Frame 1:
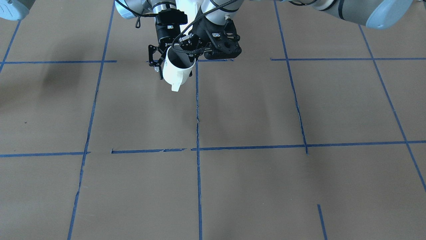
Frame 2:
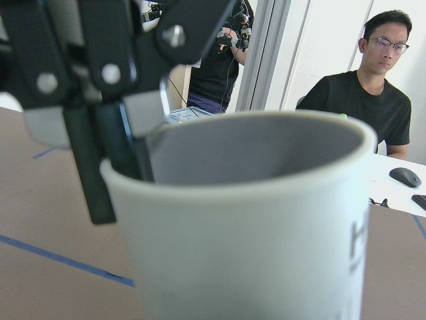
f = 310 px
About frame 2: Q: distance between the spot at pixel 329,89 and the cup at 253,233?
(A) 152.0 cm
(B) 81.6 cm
(A)
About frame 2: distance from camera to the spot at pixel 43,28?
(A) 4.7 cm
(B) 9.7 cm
(B)
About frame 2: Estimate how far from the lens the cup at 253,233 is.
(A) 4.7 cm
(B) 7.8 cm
(B)
